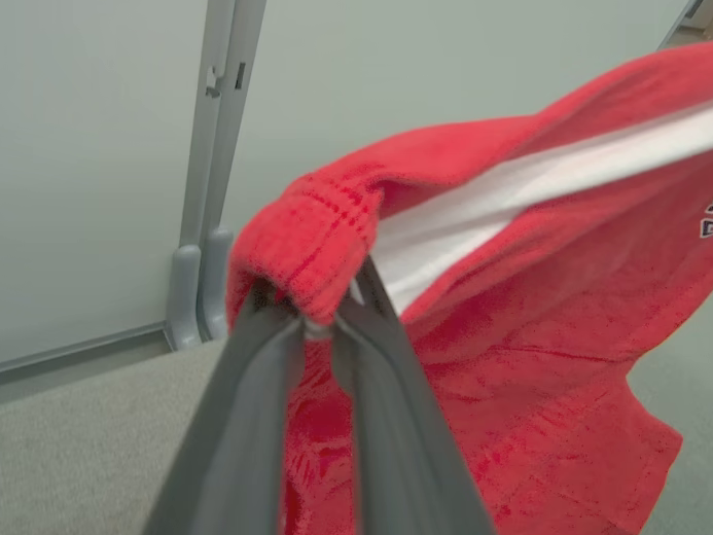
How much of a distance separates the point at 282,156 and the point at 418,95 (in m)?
0.235

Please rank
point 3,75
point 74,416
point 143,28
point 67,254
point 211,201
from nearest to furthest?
point 74,416 < point 3,75 < point 143,28 < point 67,254 < point 211,201

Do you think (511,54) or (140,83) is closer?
(140,83)

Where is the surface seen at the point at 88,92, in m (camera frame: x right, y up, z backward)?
(-0.261, 0.170, -0.444)

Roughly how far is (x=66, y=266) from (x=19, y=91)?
0.255m

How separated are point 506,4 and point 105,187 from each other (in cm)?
61.8

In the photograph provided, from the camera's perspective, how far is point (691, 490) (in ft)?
1.507

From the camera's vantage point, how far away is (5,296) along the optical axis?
1.865 feet

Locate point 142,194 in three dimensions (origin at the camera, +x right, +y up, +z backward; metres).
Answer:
(-0.262, 0.088, -0.579)

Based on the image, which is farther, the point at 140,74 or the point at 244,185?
the point at 244,185

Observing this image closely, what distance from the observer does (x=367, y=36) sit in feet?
2.017

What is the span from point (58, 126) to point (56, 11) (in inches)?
4.57

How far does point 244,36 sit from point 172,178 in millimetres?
195

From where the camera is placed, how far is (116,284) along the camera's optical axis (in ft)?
2.205

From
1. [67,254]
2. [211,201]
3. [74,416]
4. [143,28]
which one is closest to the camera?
[74,416]

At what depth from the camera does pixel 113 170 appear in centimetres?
52.8

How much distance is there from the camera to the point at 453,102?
0.826 m

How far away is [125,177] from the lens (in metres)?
0.543

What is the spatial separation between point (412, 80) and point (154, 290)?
1.631 ft

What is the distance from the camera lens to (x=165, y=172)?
0.574m

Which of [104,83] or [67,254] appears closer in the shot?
[104,83]

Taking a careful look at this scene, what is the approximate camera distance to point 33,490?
28.1 centimetres

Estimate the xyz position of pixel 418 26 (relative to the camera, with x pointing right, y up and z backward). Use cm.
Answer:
(8.3, 32.3, -65.0)
